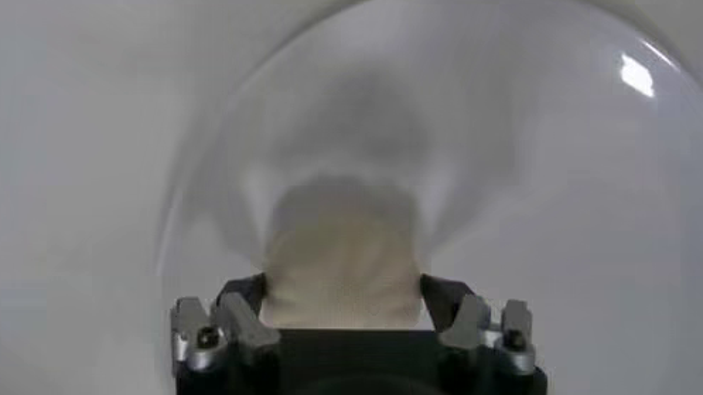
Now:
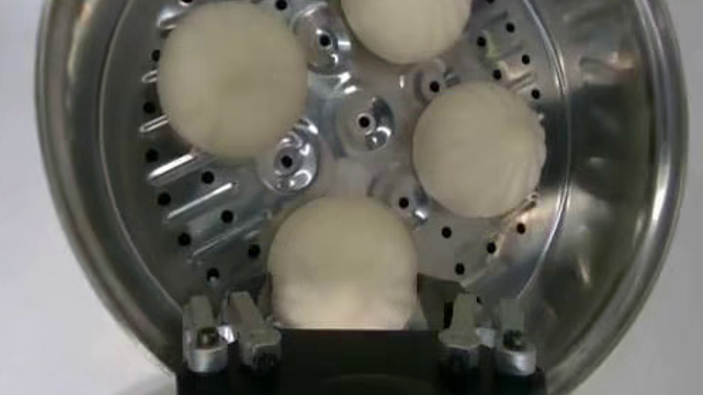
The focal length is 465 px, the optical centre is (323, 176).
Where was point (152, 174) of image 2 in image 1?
out of view
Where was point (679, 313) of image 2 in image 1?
out of view
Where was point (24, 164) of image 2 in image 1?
out of view
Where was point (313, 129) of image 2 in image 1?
out of view
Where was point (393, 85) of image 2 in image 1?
out of view
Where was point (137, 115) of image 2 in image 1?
out of view
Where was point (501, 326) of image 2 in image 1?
on the gripper
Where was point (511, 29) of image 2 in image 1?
out of view
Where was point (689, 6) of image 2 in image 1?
out of view
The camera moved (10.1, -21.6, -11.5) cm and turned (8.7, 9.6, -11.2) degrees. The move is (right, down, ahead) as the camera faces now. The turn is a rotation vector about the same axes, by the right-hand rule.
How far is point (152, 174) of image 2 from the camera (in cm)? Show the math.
In image 1: out of view, so can't triangulate
Depth: about 23.5 cm
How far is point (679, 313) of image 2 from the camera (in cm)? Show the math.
In image 1: out of view, so can't triangulate
Depth: about 38.9 cm
